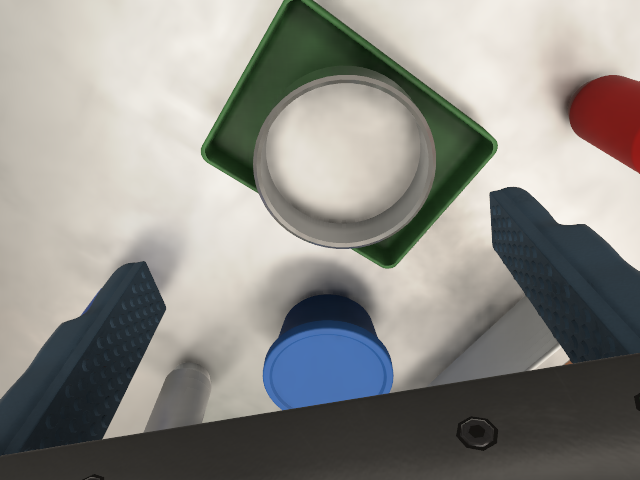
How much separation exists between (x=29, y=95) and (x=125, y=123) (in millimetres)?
60

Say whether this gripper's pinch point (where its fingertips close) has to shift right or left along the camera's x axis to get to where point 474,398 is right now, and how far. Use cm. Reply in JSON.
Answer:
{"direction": "right", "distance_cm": 2.1}

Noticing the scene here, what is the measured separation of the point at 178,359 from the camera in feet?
1.320

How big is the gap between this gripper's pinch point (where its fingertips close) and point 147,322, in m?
0.058

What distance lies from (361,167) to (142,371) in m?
0.272

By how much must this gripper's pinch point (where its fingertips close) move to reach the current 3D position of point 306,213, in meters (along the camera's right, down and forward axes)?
(-0.008, -0.021, 0.146)

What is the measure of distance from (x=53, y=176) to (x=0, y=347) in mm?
178

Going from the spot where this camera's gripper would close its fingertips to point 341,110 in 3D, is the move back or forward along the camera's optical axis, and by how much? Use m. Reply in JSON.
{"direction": "forward", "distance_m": 0.114}

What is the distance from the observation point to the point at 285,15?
0.268 meters

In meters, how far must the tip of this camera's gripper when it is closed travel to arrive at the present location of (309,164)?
0.139

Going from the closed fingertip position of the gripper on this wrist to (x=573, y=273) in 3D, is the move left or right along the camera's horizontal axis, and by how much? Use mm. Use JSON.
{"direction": "right", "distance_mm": 54}

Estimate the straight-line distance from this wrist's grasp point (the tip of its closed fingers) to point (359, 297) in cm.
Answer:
22.2

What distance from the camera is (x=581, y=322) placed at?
0.309ft

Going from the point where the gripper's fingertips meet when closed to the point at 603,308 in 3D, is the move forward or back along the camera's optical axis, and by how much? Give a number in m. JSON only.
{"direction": "back", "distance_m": 0.065}

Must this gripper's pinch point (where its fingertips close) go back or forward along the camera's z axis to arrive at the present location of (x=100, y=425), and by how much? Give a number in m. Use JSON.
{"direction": "back", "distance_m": 0.038}

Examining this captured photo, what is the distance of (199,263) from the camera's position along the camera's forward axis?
0.355 metres

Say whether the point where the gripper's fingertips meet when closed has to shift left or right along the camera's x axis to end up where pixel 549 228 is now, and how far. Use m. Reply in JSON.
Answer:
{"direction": "right", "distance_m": 0.057}

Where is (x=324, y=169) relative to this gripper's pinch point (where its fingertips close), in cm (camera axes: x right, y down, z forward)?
(0.4, -4.7, 13.1)

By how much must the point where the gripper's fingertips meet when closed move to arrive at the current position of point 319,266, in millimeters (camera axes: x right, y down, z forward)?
(0, 16, 203)

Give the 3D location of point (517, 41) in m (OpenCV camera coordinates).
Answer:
(0.117, -0.118, 0.278)
